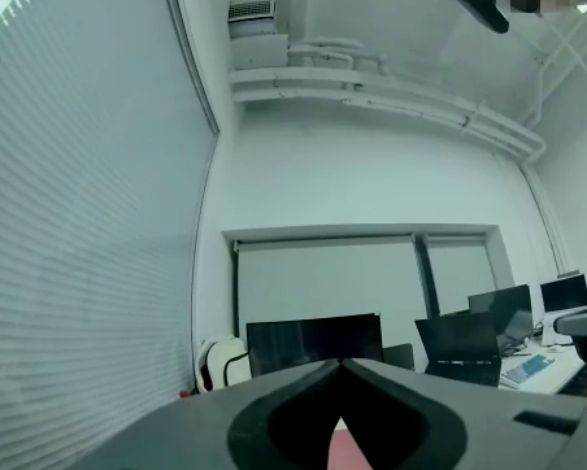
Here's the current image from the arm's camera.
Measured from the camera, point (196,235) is 3.2ft away.
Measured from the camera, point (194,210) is 3.2ft away.
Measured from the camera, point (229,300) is 4.1ft away.
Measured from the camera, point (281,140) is 5.2ft away.
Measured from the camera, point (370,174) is 4.6ft away.
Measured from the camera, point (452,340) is 1.9ft away.
